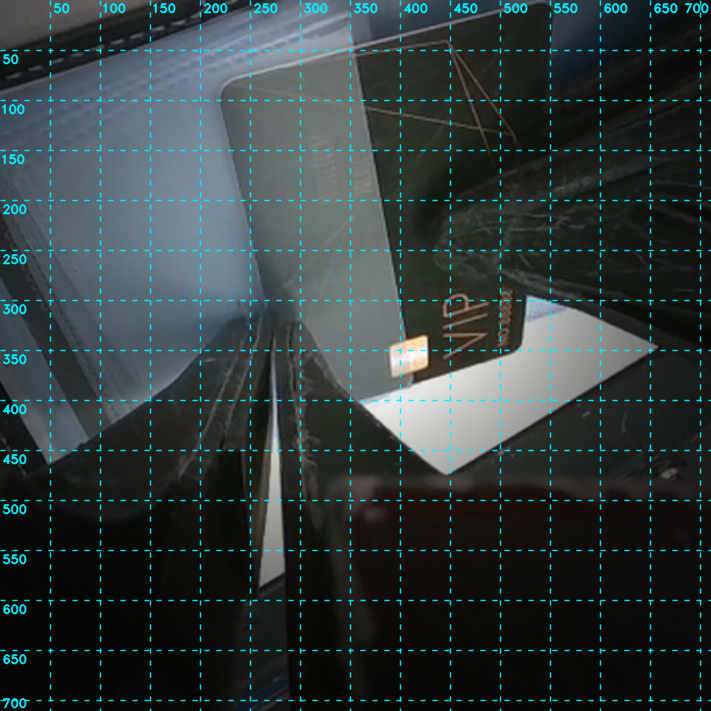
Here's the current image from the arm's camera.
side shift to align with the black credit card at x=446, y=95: 3.0 cm right
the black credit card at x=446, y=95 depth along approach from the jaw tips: 2.2 cm
